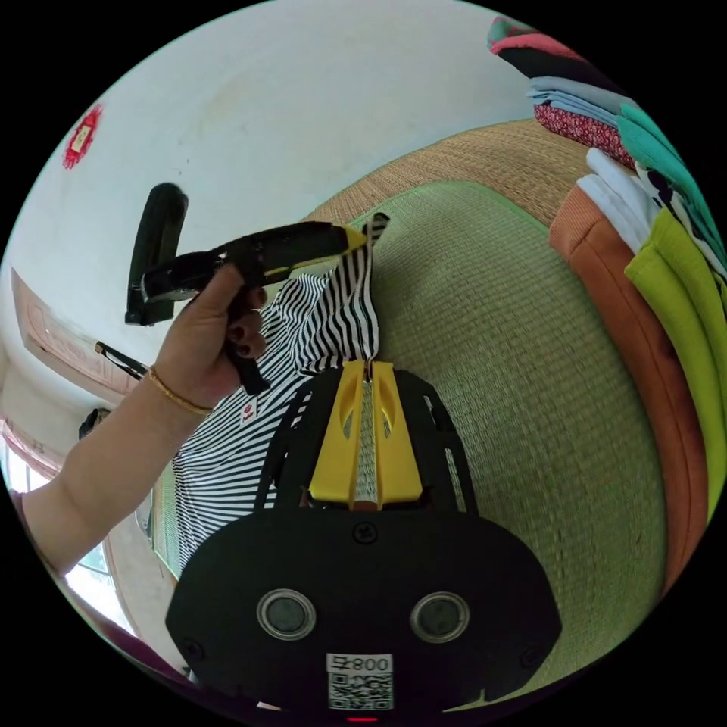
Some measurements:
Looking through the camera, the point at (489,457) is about 0.13 m away.
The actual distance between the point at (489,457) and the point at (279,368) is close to 0.29 m.
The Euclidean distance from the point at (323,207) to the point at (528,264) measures 0.62 m.
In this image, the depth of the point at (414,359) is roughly 0.20 m.
